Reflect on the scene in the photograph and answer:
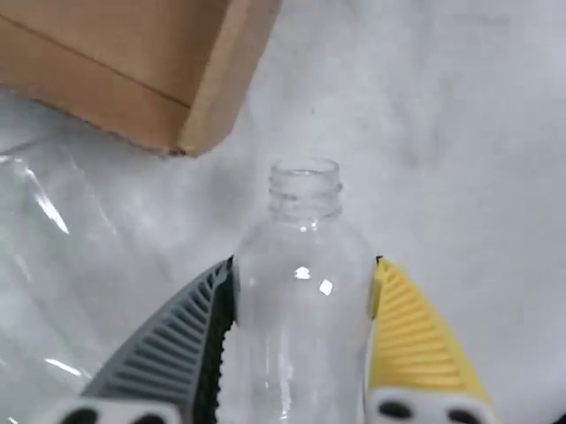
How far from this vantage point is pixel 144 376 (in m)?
0.084

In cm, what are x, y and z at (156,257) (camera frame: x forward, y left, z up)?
(16.6, 5.3, -1.9)

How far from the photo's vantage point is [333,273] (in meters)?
0.114

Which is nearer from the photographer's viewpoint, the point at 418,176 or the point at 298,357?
the point at 298,357

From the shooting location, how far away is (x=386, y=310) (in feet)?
0.356

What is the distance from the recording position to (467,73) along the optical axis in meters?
0.142

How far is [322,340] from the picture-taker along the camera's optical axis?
0.381 feet

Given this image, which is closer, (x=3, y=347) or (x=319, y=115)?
(x=319, y=115)

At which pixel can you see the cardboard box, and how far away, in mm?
(133, 71), 142 mm

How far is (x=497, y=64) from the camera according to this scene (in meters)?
0.140

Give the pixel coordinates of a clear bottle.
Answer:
(302, 292)

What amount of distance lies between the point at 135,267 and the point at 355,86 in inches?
4.50

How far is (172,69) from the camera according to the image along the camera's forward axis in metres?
0.141

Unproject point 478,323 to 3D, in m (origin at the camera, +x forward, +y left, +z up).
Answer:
(0.170, -0.082, -0.047)

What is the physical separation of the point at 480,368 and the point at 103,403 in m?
0.160

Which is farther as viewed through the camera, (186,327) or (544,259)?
(544,259)

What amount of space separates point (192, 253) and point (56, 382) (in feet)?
0.309

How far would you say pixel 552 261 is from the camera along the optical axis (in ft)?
0.529

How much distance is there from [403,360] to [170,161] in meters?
0.110
